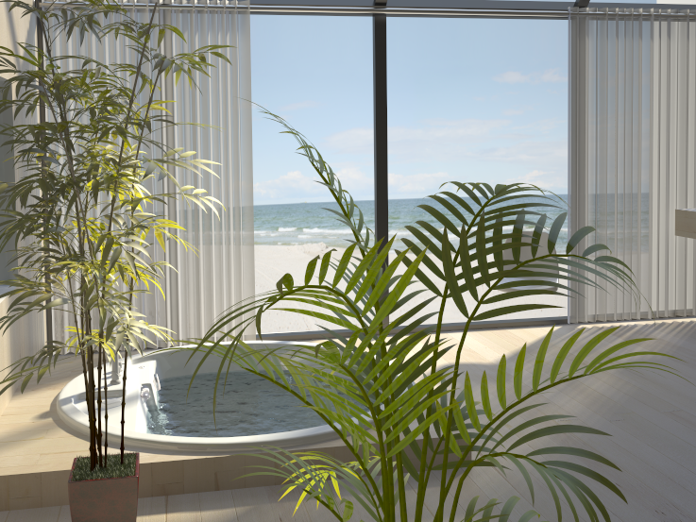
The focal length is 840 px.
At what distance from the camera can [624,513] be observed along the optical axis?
2.90 meters

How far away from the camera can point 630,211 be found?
18.4ft

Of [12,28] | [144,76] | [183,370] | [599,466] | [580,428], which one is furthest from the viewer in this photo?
[183,370]

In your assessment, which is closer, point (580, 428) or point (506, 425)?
point (580, 428)

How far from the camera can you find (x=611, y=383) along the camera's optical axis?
4.37m

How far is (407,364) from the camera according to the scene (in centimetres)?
174

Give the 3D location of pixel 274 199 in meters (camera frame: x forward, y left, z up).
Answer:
(15.52, 1.37, 1.15)

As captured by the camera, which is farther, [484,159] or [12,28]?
[484,159]

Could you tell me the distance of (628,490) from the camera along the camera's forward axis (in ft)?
10.1

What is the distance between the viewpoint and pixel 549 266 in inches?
62.6

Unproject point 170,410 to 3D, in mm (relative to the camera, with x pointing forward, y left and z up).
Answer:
(3930, 824, -688)

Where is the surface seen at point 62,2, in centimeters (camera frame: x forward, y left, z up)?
(463, 163, 147)

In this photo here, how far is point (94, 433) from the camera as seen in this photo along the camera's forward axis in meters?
2.57

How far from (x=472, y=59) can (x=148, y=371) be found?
492 inches

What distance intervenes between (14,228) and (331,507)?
4.24ft

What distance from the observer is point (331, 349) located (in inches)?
49.8

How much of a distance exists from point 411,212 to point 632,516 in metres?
13.1

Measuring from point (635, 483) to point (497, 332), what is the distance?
2398mm

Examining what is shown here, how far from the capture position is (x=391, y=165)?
15704mm

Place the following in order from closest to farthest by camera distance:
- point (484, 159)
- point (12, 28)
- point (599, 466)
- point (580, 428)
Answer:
point (580, 428) → point (599, 466) → point (12, 28) → point (484, 159)

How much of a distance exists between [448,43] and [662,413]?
490 inches

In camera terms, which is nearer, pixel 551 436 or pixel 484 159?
pixel 551 436

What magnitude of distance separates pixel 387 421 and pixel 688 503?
1924mm
